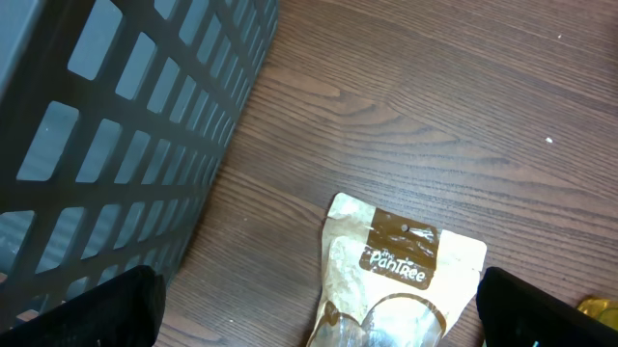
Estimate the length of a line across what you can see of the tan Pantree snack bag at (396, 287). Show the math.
Physical span ≈ 14.3 cm
Edges: (321, 269), (465, 305)
Apparent span = √((465 - 321)² + (305 - 269)²) = 148 px
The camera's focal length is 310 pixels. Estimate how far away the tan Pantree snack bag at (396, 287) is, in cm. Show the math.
Depth = focal length × physical span / apparent span = 310 × 14.3 / 148 = 30.0 cm
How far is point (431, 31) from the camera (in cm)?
33.2
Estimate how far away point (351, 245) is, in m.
0.302
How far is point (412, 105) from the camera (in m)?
0.327
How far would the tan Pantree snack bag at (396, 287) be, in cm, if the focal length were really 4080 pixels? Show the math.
Depth = focal length × physical span / apparent span = 4080 × 14.3 / 148 = 394.2 cm
